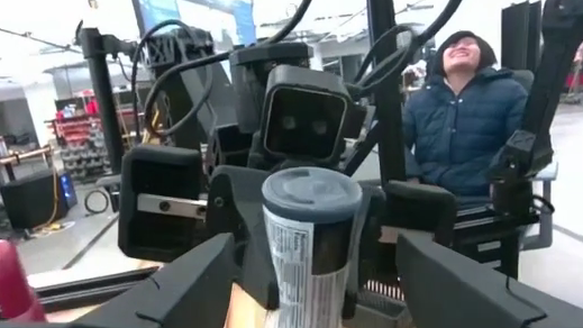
[request] Which of the seated person @ <461, 123> or the spot at <72, 144> is the shorter distance from the camera?
[reply] seated person @ <461, 123>
[request] Which of these two is further from the camera: the spot at <442, 240>, the bottle @ <309, 269>?
[reply] spot at <442, 240>
[request] Is the distance from the camera to the spot at <276, 212> smaller than the distance from the camera to the spot at <434, 307>? (Y/N)
[reply] N.
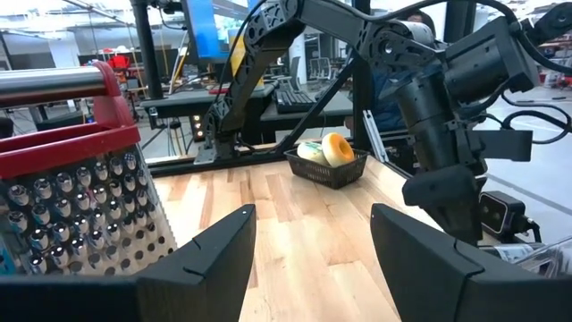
[request] Which of the spot at <352, 283> or the spot at <225, 192> is the shorter distance from the camera?
[reply] spot at <352, 283>
[request] Which of these two is further from the camera: the spot at <255, 266>, the spot at <325, 154>?
[reply] spot at <325, 154>
[request] Is the distance from the camera to the spot at <350, 282> smaller than the distance from the camera to the black basket @ <325, 170>? (Y/N)
[reply] Y.
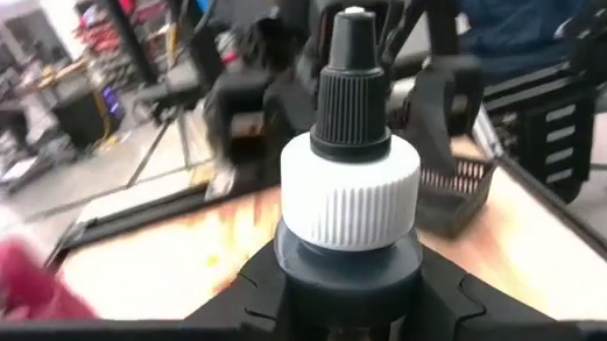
[request] Which of the spot at <431, 204> or the dropper bottle @ <351, 183> is the shorter distance from the camera?
[reply] dropper bottle @ <351, 183>
[request] Which of these two is further from the camera: the spot at <330, 217>, the spot at <196, 61>?
[reply] spot at <196, 61>
[request] Is the distance from the camera to the spot at <329, 104> smaller than the distance from the camera to the spot at <486, 102>? (Y/N)
[reply] Y.
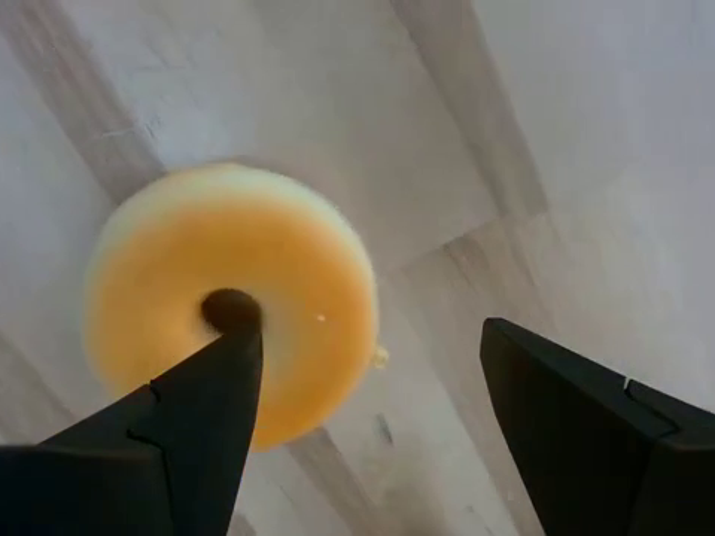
[request] Which of the spot at <638, 314> or the doughnut @ <230, 298> is the shorter distance from the camera?
[reply] doughnut @ <230, 298>
[request] Which of these two is further from the camera: the spot at <79, 288>, the spot at <231, 192>?
[reply] spot at <79, 288>
[request] Is the distance from the camera to the spot at <149, 145> smaller than the distance from the camera to the spot at <449, 389>? (Y/N)
[reply] Y.
